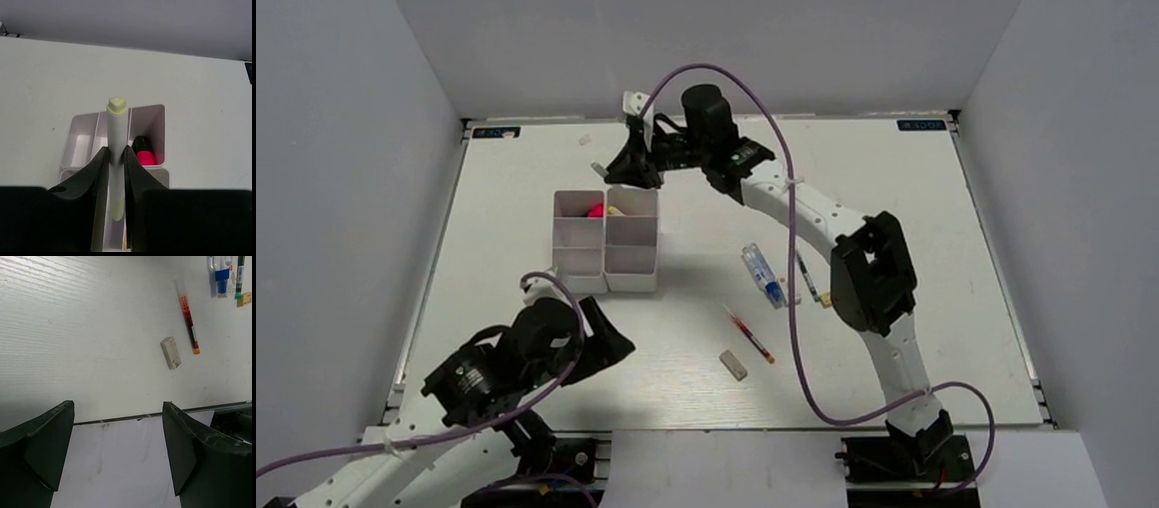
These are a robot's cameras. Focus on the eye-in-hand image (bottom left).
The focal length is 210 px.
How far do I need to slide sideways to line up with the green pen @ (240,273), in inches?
right: 8.9 inches
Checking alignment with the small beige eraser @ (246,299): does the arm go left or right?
right
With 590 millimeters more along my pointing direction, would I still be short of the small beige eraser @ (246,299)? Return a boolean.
false
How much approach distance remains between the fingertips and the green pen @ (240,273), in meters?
0.335 meters
